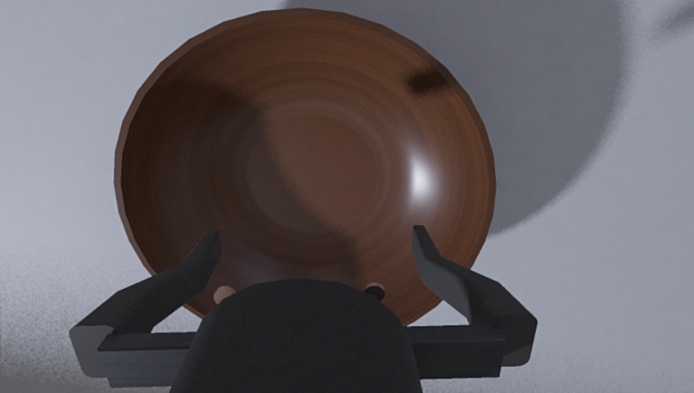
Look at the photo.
The left/right gap between the gripper fingers and the spot at (x=348, y=100) measures 1.4 centimetres right.
In the gripper frame, the vertical correction needed to align with the bowl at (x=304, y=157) is 1.2 centimetres up.
The distance separating the spot at (x=61, y=73) from the fingertips is 15.5 centimetres.
The lateral offset of the bowl from the gripper fingertips is 0.9 centimetres left.
In end-effector coordinates, the vertical delta from the gripper's pointing axis to the spot at (x=348, y=100) is 4.2 centimetres up.
The arm's lateral step to align the jaws with the spot at (x=24, y=182) is 16.4 centimetres left.
